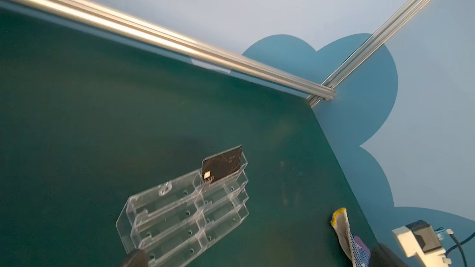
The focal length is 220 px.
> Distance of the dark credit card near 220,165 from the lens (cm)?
37.1 centimetres
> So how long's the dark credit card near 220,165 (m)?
0.077 metres
